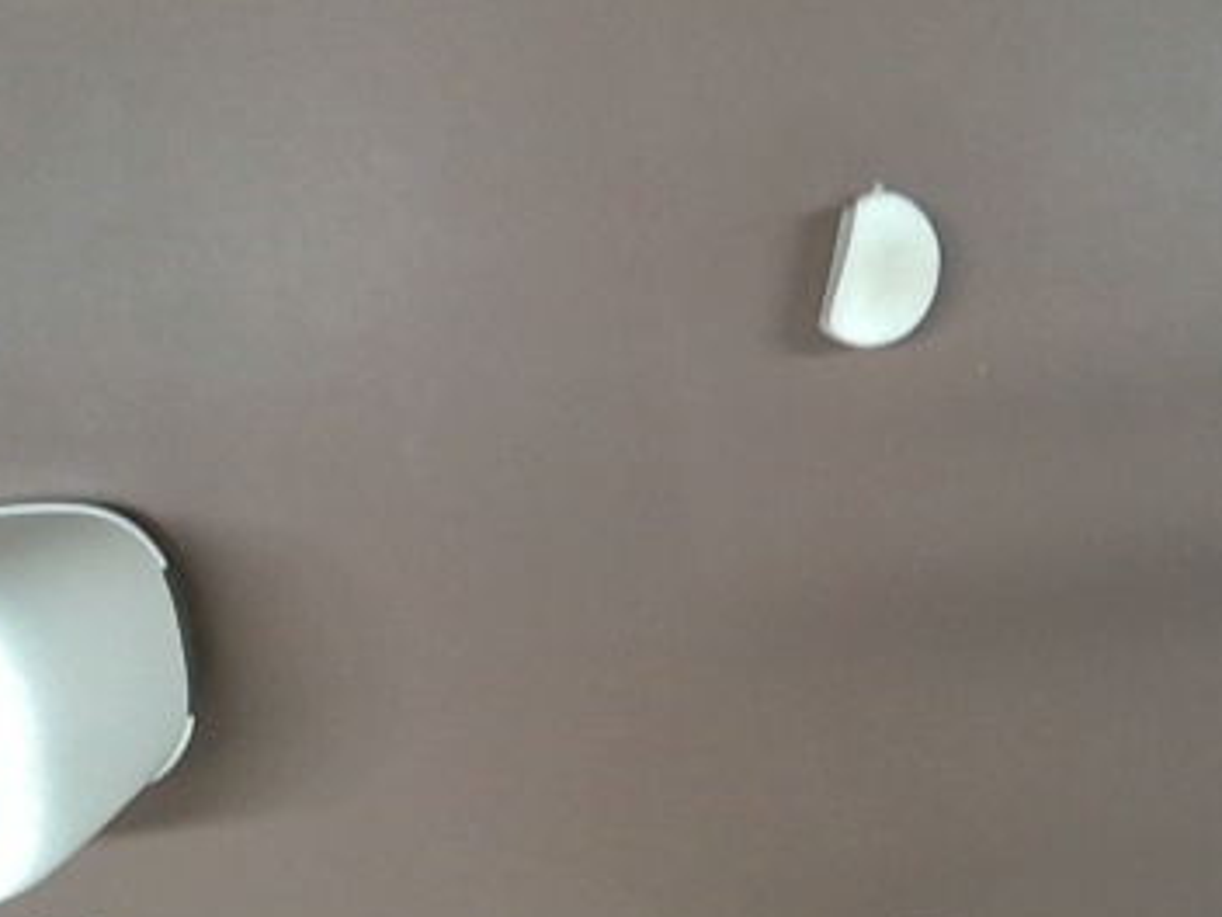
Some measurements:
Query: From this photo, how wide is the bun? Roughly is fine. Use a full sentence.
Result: A gripper closing on the bun needs an opening of about 0.05 m.
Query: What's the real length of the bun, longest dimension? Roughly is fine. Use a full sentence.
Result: The actual length of the bun is close to 0.06 m.
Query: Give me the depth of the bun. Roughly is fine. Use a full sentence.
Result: The bun has a depth from the camera of 0.56 m.
